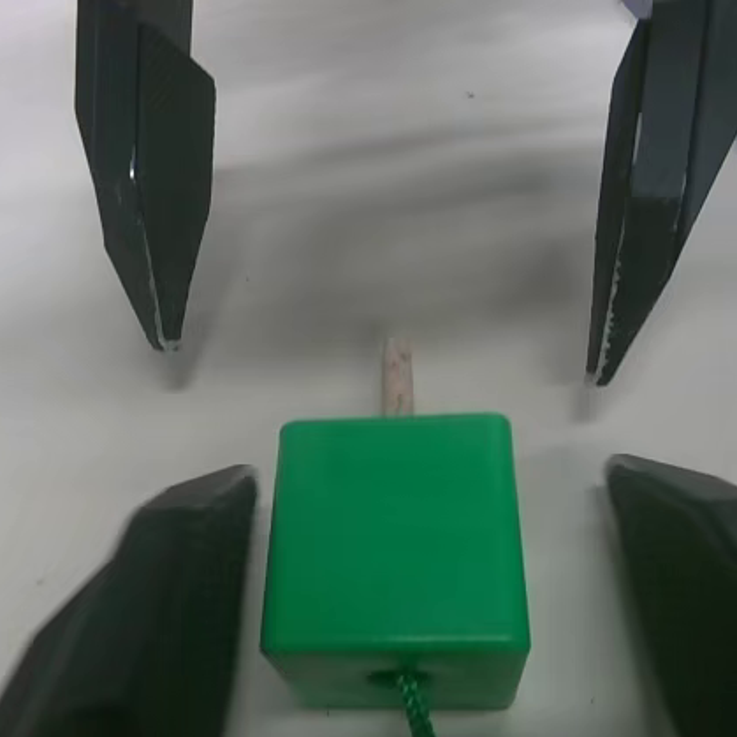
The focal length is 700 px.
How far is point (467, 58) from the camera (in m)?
0.186
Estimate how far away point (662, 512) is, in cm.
8.0
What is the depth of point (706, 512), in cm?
7.2
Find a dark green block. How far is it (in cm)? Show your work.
Pixel: (398, 554)
Endpoints: (269, 561), (521, 561)
Size in the image = 521 - 269 = 252 px
Physical size ≈ 2.8 cm
Depth = focal length × physical size / size in the image = 700 × 2.8 / 252 = 7.8 cm
